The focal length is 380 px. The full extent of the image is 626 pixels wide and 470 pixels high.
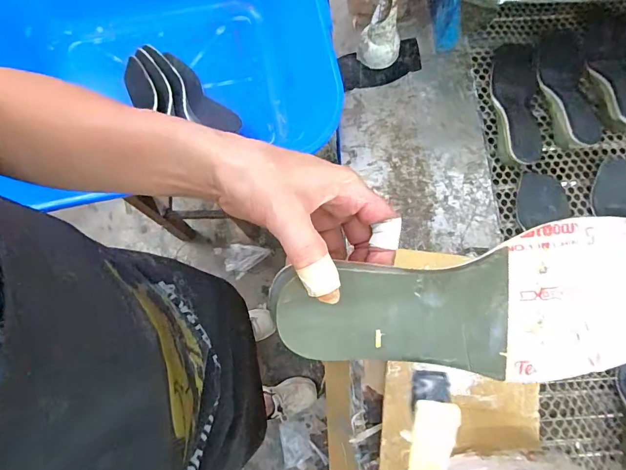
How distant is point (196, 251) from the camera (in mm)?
1320

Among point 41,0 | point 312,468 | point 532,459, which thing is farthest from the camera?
point 312,468

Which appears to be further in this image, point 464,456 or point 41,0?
point 41,0

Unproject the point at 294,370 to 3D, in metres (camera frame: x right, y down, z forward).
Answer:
(-0.060, 0.446, 1.250)

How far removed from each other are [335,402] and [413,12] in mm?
1077

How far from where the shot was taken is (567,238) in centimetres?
19.8

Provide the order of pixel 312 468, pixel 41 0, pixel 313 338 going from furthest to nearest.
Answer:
1. pixel 312 468
2. pixel 41 0
3. pixel 313 338

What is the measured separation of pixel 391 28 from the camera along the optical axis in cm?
59.1

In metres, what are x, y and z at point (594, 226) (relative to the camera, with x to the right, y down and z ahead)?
(0.149, -0.004, 0.201)

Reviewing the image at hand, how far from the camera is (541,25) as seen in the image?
0.675m

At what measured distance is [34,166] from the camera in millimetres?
270

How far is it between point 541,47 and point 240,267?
1.007 metres

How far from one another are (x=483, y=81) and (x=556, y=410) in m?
0.528

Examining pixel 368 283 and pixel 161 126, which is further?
pixel 161 126

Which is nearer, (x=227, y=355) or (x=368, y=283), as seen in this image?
(x=368, y=283)

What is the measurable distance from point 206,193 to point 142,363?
10.9cm

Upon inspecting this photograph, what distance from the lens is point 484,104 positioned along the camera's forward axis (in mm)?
653

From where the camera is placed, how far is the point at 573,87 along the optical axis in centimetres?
65.3

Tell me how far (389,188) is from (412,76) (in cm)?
20.2

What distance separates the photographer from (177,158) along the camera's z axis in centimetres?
22.9

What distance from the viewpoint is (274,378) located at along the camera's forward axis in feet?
4.080

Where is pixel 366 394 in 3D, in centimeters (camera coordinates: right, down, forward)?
(7.1, 21.1, 50.4)

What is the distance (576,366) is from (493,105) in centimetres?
56.6
